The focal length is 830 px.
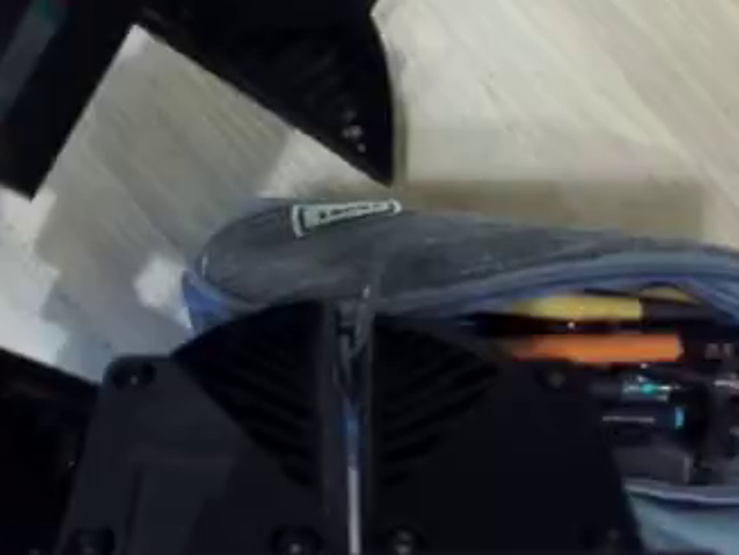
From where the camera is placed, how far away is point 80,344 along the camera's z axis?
13.35 inches

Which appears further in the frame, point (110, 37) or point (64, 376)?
point (64, 376)

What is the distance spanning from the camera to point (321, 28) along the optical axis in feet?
0.669

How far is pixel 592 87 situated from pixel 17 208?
0.237 metres

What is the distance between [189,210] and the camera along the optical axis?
33.4cm

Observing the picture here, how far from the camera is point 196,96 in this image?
13.03 inches

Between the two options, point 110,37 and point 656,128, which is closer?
point 110,37

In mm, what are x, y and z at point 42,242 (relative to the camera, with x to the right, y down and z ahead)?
(-134, -15, 336)

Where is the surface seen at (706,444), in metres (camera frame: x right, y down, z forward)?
(0.118, 0.059, 0.300)

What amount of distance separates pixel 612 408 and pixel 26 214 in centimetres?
24.0

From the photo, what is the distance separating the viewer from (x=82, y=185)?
33.4cm

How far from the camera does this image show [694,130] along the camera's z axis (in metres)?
0.331

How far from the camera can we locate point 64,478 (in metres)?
0.207

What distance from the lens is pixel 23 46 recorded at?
0.158 meters

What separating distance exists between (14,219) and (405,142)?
0.534ft

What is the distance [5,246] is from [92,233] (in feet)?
0.120

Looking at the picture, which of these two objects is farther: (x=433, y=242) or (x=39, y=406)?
(x=433, y=242)
